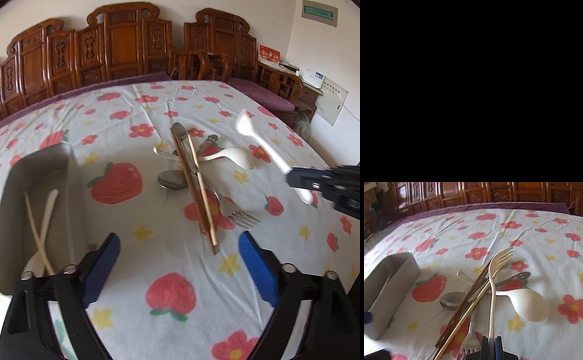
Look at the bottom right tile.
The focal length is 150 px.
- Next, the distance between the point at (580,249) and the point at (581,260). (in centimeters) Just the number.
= 5.6
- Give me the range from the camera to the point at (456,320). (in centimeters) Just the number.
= 22.0
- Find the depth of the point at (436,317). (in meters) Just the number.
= 0.242
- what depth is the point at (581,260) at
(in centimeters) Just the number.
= 27.6
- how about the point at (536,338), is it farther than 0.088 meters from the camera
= yes
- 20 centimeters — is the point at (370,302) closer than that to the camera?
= no
